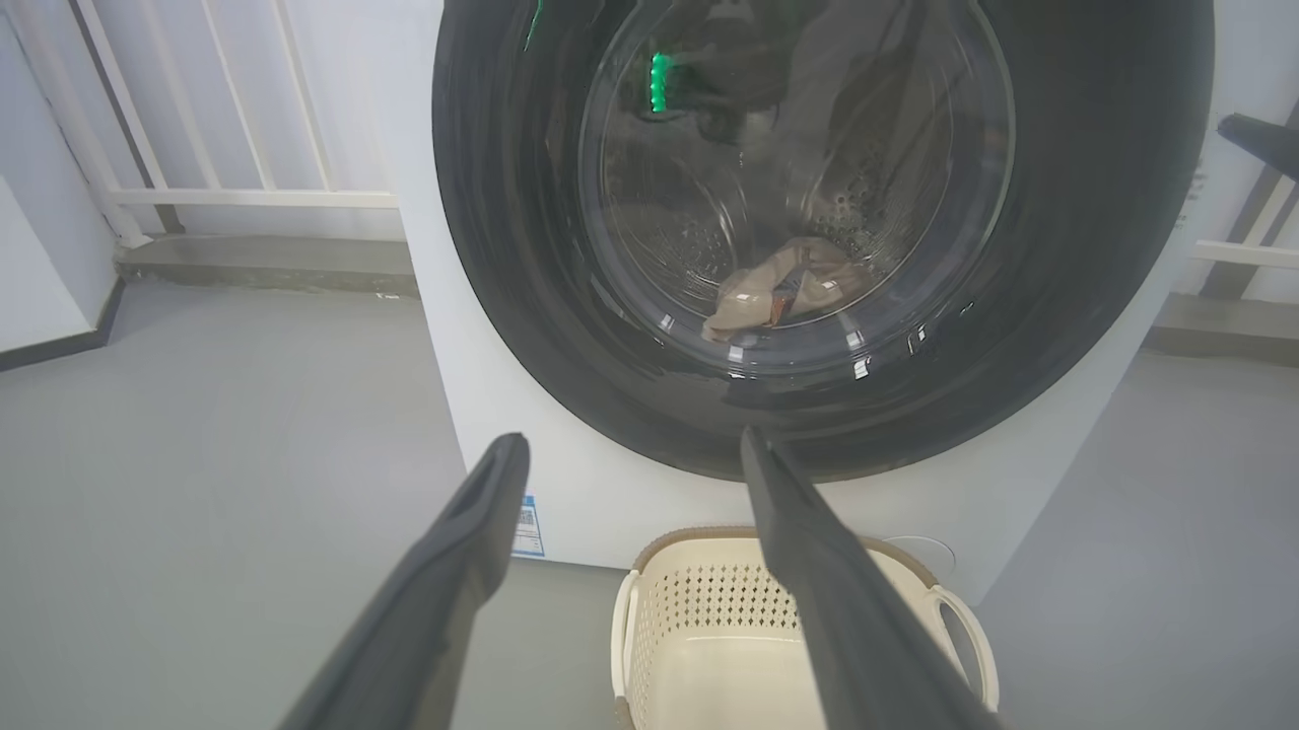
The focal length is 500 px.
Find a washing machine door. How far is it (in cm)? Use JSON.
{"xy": [506, 203], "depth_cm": 36.0}
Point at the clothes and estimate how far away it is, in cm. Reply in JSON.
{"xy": [777, 290], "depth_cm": 44.5}
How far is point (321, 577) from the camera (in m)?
0.612
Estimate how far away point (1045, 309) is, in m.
0.340
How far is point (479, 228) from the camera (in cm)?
35.2
